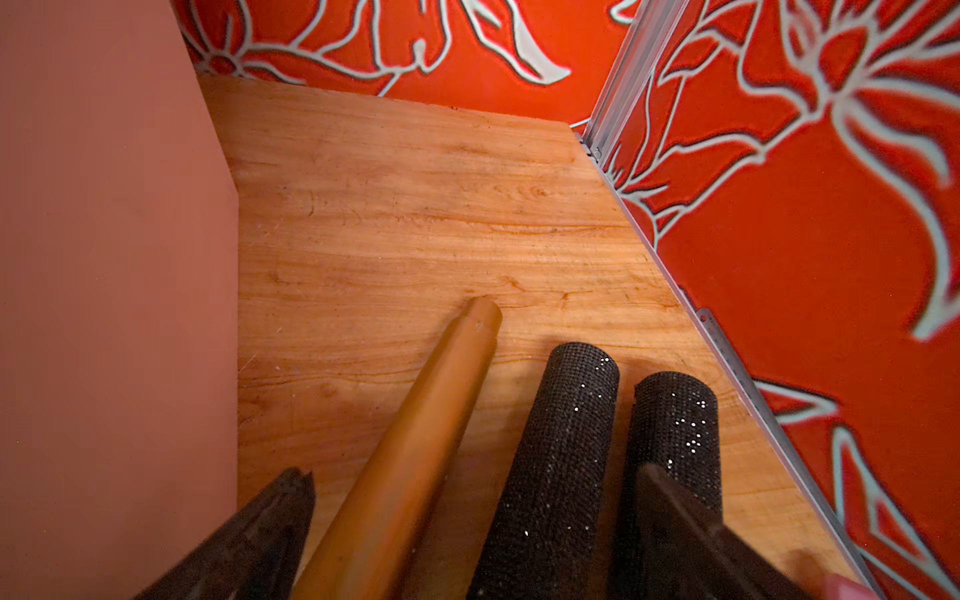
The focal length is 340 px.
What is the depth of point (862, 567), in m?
0.217
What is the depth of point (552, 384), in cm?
17.5
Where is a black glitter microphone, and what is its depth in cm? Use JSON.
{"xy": [538, 548], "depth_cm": 12.7}
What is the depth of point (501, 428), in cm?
18.3
